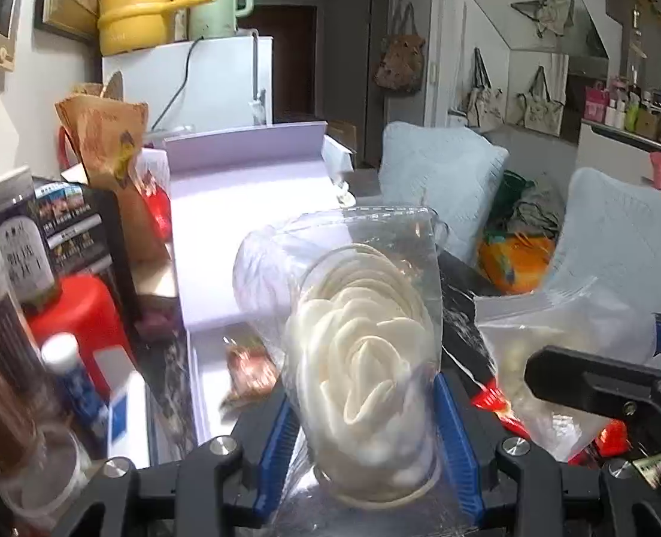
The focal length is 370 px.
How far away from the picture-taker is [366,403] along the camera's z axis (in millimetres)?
92

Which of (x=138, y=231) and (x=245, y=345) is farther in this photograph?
(x=138, y=231)

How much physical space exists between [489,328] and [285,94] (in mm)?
4043

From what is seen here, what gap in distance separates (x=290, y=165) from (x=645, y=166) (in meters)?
1.55

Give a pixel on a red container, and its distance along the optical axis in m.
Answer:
[79,318], 0.251 m

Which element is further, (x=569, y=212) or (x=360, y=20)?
(x=360, y=20)

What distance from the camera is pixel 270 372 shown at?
353mm

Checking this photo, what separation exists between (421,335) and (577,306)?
2.45 inches

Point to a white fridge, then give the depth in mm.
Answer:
(200, 78), 899 mm

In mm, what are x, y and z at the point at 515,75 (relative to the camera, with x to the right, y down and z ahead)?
(1205, -1318, 1989)

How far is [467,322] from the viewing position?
1.585 feet

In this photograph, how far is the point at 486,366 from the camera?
403 millimetres

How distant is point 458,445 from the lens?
0.261ft

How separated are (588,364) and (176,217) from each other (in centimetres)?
45.3

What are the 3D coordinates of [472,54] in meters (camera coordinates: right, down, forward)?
(0.815, -1.297, 1.818)

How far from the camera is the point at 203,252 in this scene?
0.42 metres

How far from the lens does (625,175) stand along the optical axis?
122.6cm

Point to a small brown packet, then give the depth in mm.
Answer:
(246, 369), 349 mm

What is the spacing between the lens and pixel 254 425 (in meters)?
0.09
